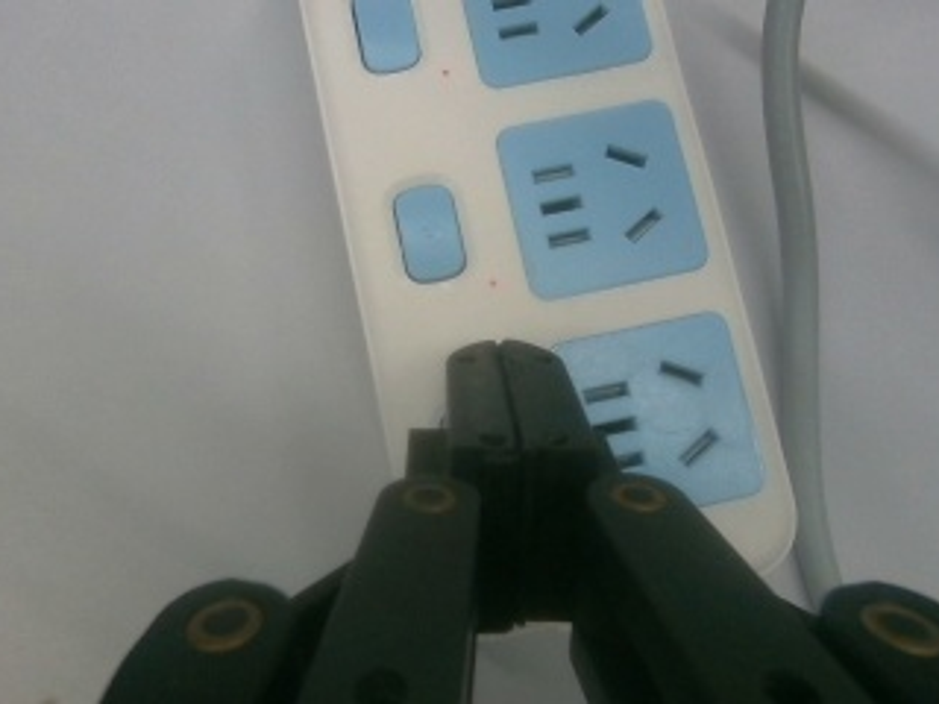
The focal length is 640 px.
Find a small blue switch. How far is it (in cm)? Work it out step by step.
Pixel: (429, 230)
Opposite edges: (416, 185), (440, 279)
Apparent size = sqrt((440 - 416)^2 + (279 - 185)^2) = 97 px
Actual size: about 1.8 cm
Depth = focal length * actual size / apparent size = 640 * 1.8 / 97 = 11.9 cm
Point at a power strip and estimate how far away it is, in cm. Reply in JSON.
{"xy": [409, 145], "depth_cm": 12.1}
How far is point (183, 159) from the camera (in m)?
0.15
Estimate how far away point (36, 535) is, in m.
0.14
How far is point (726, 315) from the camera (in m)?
0.12
